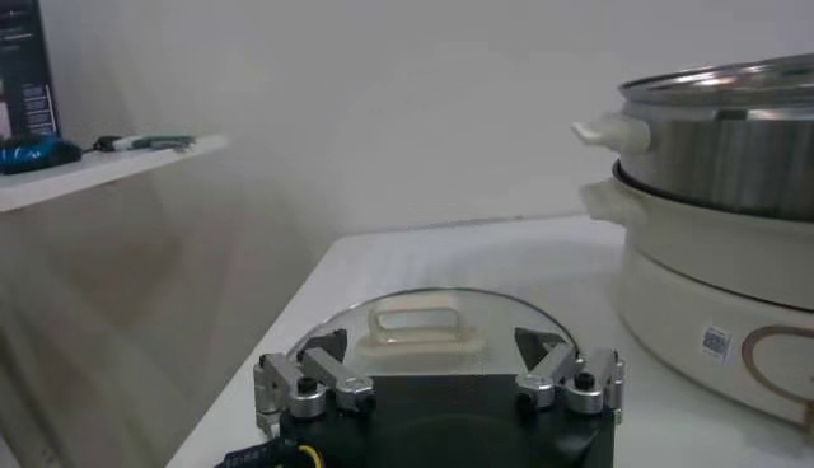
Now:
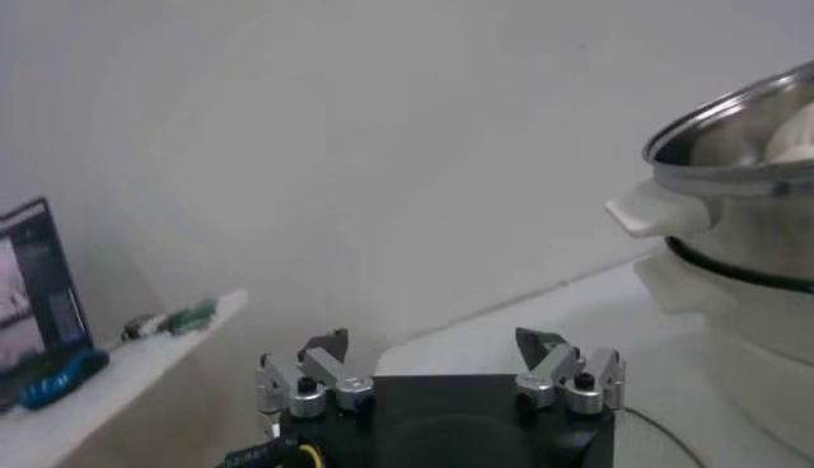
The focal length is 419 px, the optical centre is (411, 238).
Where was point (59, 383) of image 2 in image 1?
[30, 155]
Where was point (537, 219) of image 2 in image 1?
[514, 153]
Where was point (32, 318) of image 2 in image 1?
[3, 103]
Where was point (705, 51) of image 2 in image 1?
[713, 39]
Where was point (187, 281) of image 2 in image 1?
[168, 119]
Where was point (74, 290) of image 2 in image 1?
[51, 88]
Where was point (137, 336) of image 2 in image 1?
[111, 149]
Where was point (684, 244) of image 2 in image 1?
[626, 169]
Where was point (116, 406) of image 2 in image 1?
[87, 181]
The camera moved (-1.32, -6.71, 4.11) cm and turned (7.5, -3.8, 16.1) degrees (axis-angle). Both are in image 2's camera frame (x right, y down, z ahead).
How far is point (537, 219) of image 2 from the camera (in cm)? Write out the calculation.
Match in image 1: (514, 153)
Lens distortion: small
Corrected for the turn = (514, 153) rotated by (-7.5, 3.8, -16.1) degrees = (521, 179)
Shift in y = 179 − 219 = -40 px
Pixels from centre = 179 − 238 = -59 px
Depth = (focal length × move down − pixels from centre × move ahead) / shift = (419 × (-6.71) − (-59) × 4.11) / (-40) = (-2811.49 − (-242.49)) / (-40) = -2569 / (-40) = 64.2 cm
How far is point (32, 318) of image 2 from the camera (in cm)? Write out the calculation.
Match in image 1: (3, 103)
Lens distortion: small
Corrected for the turn = (3, 103) rotated by (-7.5, 3.8, -16.1) degrees = (47, 271)
Shift in y = 271 − 318 = -47 px
Pixels from centre = 271 − 238 = 33 px
Depth = (focal length × move down − pixels from centre × move ahead) / shift = (419 × (-6.71) − 33 × 4.11) / (-47) = (-2811.49 − 135.63) / (-47) = -2947.12 / (-47) = 62.7 cm
